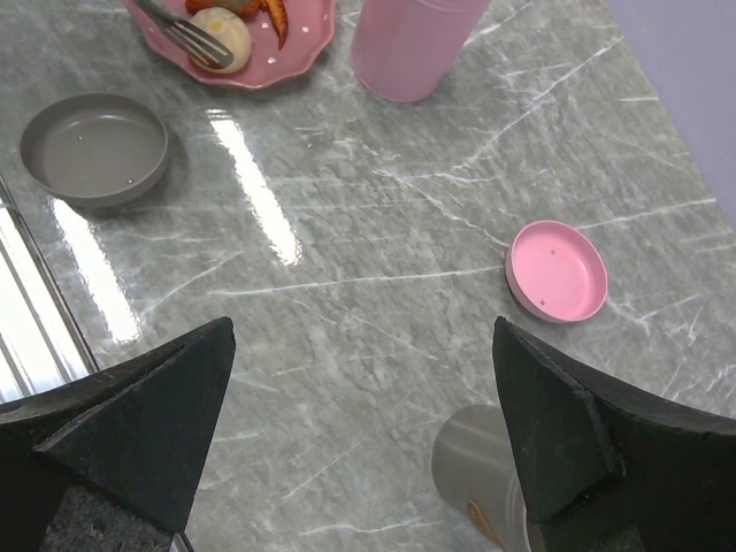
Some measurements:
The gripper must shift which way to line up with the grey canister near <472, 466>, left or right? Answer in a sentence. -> Relative to the end effector, the grey canister near <472, 466> falls on the right.
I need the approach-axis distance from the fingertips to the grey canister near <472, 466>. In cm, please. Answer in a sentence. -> To be level with the grey canister near <472, 466>, the gripper must still advance 3.2 cm.
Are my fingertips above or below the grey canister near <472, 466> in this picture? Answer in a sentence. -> In the picture, the fingertips are above the grey canister near <472, 466>.
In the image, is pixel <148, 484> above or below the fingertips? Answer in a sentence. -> Pixel <148, 484> appears below the fingertips in the image.
